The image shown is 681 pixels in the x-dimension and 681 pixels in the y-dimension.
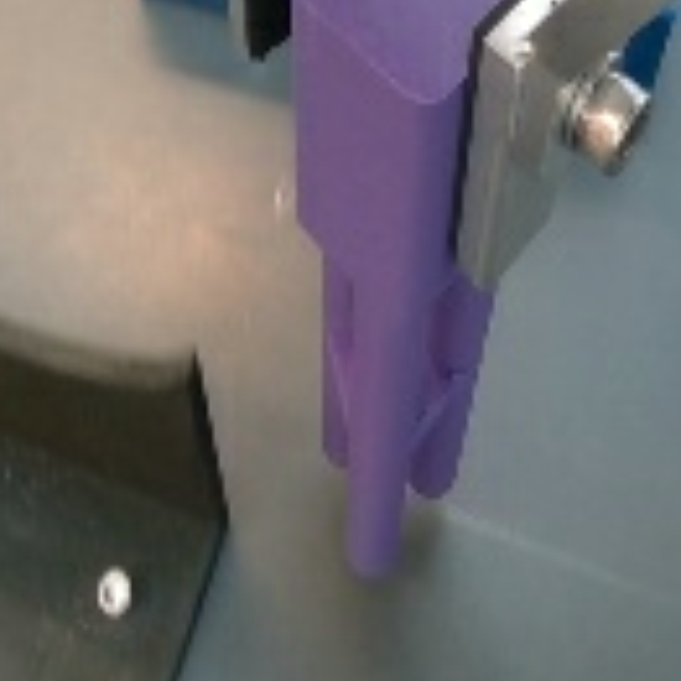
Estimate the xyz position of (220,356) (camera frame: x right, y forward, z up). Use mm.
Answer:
(-42, 289, -4)

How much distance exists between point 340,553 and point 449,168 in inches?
5.64

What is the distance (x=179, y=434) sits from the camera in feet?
0.721

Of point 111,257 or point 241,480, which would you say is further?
point 111,257

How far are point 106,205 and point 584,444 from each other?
191 millimetres

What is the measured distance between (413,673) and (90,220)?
17.5 cm

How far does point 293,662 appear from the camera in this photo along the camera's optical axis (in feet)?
0.805

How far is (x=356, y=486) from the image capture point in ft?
0.685

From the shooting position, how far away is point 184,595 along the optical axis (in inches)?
9.73

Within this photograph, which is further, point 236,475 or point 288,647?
point 236,475

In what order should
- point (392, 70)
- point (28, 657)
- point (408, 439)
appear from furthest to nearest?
point (28, 657)
point (408, 439)
point (392, 70)

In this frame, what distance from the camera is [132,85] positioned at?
344mm

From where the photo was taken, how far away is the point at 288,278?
30.3cm

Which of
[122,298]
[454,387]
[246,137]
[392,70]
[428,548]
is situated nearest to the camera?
[392,70]

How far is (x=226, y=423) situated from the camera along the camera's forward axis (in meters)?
0.278

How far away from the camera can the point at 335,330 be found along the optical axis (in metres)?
0.206

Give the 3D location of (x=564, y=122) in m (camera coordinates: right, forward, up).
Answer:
(0.035, 0.125, 0.026)

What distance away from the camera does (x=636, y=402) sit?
0.923ft

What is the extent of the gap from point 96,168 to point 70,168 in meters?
0.011

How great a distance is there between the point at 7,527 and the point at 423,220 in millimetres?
173

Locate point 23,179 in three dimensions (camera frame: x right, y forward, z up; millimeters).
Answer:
(-127, 323, 49)

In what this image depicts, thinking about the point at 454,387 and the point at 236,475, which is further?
the point at 236,475
